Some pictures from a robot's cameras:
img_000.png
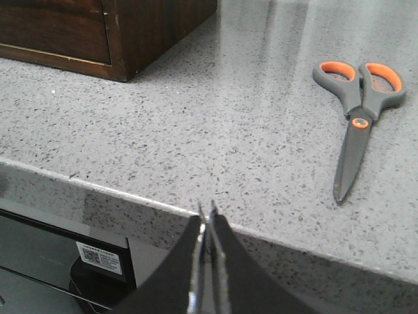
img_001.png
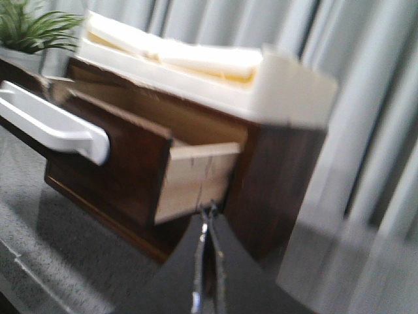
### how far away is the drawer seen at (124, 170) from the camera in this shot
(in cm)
26.0 centimetres

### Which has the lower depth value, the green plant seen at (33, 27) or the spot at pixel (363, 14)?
the spot at pixel (363, 14)

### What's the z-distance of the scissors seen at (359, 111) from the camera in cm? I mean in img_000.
25.1 centimetres

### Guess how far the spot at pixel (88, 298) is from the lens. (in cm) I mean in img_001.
31.8 centimetres

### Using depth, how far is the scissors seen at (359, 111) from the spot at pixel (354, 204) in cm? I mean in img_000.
9.3 centimetres

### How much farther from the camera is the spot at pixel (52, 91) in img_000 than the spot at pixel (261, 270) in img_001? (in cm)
19.7 centimetres

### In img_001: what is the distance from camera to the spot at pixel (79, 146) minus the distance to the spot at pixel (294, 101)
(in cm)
-11.3 centimetres

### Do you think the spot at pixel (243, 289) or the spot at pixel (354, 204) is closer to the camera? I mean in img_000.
the spot at pixel (243, 289)

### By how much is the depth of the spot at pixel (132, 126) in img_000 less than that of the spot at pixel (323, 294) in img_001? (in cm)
18.8 centimetres

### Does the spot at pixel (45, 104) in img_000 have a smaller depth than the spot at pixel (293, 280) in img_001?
yes

